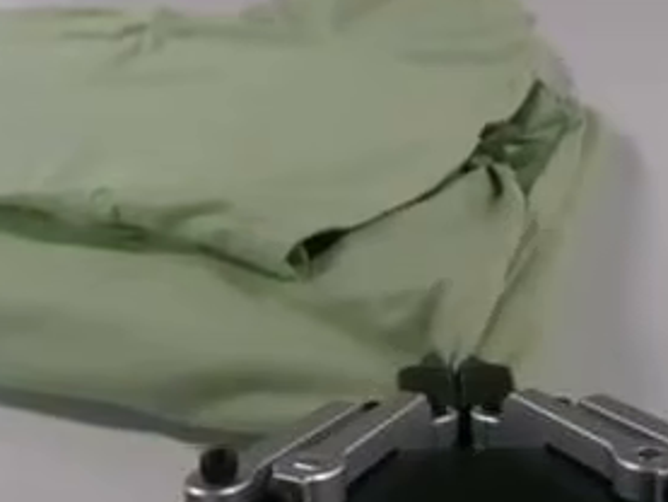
Prompt: Which of the spot at pixel (454,133) and the spot at pixel (138,423) is at the greater distance from the camera?
Response: the spot at pixel (454,133)

Prompt: Which of the spot at pixel (367,259) and the spot at pixel (18,495) is at the greater distance from the camera?
Response: the spot at pixel (367,259)

Prompt: please estimate depth for the spot at pixel (362,310)
Response: 28.5 cm

Prompt: What's the as-the-crow-flies distance from the spot at pixel (367,259) to the spot at pixel (362,310)?
Response: 3.0 cm

Prompt: Distance between the spot at pixel (454,133) and the spot at pixel (659,363) please
Response: 15.3 cm

Prompt: Could you estimate how far the spot at pixel (223,399) is from the camera?
Response: 27.2 cm

Prompt: How far is the spot at pixel (659,363) from where the picture was taken?
Response: 27.0 cm

